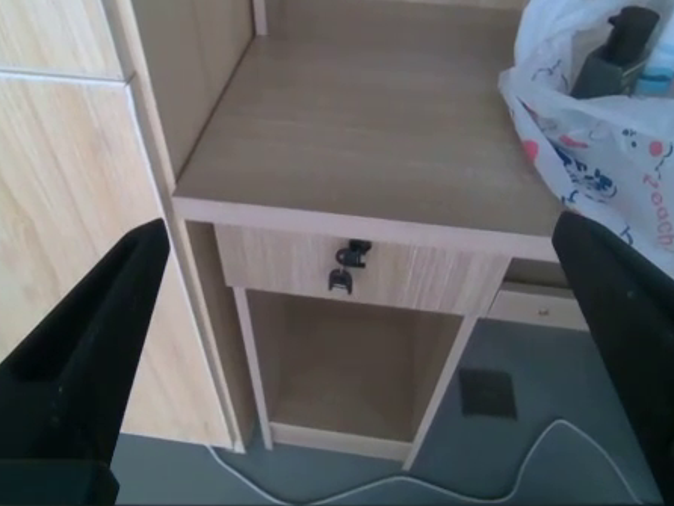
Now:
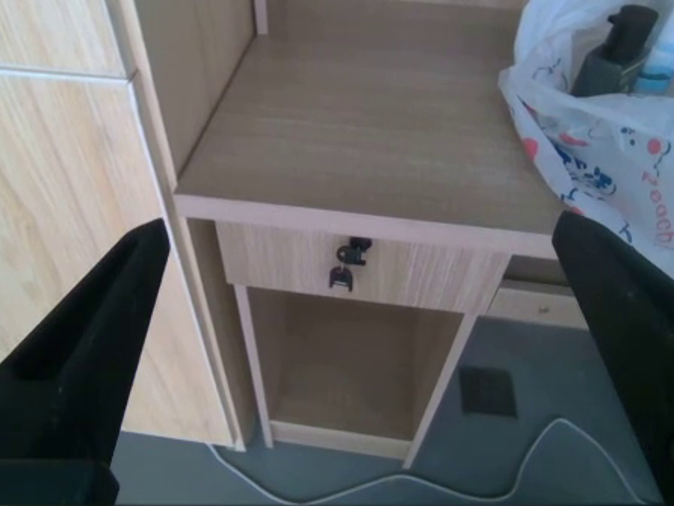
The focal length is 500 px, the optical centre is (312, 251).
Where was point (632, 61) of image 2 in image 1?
[633, 62]
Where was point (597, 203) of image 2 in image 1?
[598, 205]
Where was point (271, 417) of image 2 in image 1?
[270, 419]
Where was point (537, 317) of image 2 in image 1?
[537, 320]
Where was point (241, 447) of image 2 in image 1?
[240, 449]
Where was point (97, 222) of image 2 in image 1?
[95, 225]
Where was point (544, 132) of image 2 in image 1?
[545, 133]
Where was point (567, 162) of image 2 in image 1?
[567, 164]
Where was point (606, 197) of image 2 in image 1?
[607, 199]
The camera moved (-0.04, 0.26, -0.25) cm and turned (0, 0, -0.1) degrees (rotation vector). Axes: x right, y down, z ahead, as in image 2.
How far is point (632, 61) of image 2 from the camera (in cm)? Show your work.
In image 1: (633, 62)
Lens distortion: small
Without the rotation = (633, 62) rotated by (0, 0, 0.1) degrees = (633, 63)
Parallax in y = 63 - 61 = 2 px, too small to triangulate
Depth: about 43.8 cm
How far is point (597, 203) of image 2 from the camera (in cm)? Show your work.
In image 1: (598, 205)
Lens distortion: small
Without the rotation = (598, 205) rotated by (0, 0, 0.1) degrees = (598, 205)
Parallax in y = 205 - 203 = 2 px, too small to triangulate
Depth: about 43.3 cm
